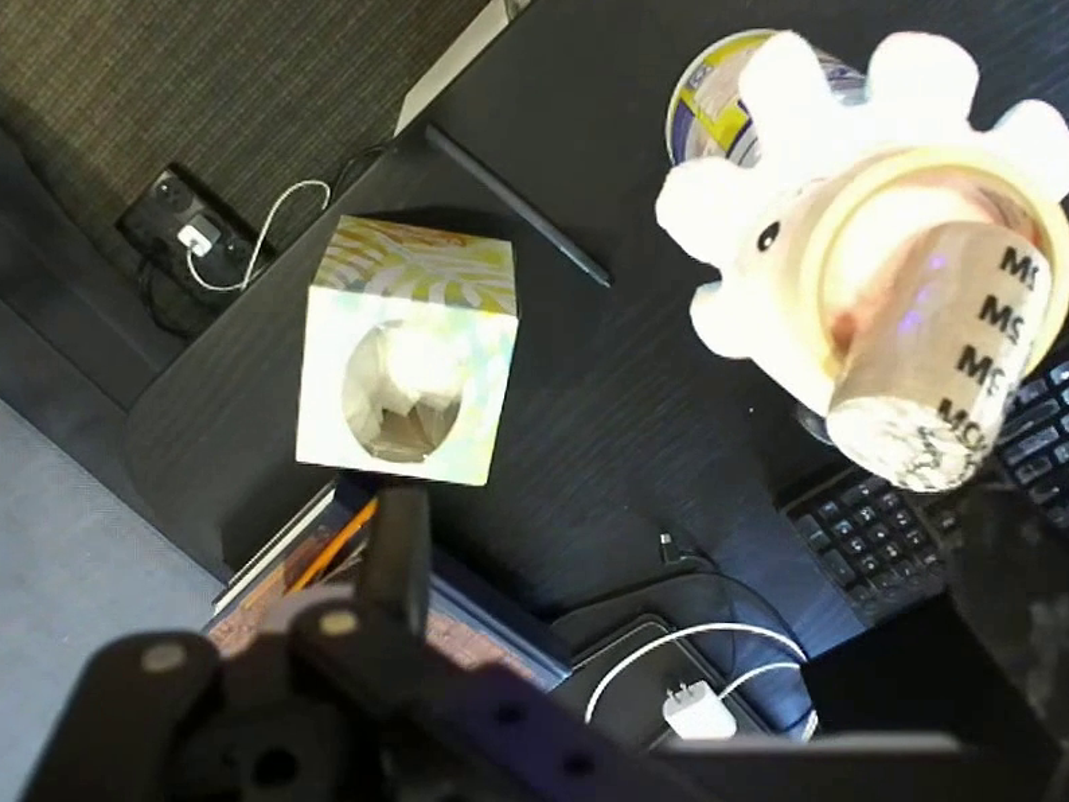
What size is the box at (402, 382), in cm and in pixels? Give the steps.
Actual size ~ 15.8 cm
Opposite edges: (390, 472), (424, 228)
Apparent size = sqrt((424 - 390)**2 + (472 - 228)**2) = 246 px
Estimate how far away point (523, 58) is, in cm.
59.3
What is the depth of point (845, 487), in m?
0.722
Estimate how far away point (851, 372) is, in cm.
33.4
